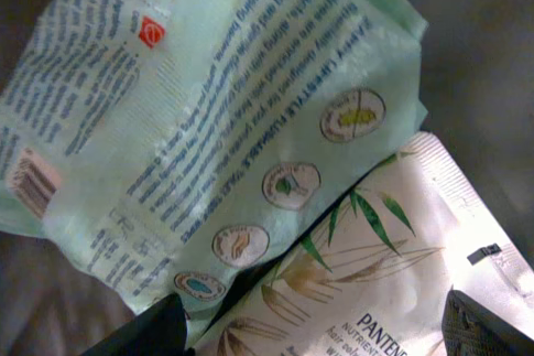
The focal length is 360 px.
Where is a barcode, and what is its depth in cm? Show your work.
Position in the image: (33, 184)
Endpoints: (16, 166), (50, 197)
Size in the image = √((50 − 16)² + (197 − 166)²) = 46 px
Actual size ≈ 1.1 cm
Depth = focal length × actual size ÷ size in the image = 360 × 1.1 ÷ 46 = 8.6 cm
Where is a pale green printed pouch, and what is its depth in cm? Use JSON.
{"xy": [204, 104], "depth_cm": 6.9}
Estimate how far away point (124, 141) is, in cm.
7.6
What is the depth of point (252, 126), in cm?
7.0
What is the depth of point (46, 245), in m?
0.126
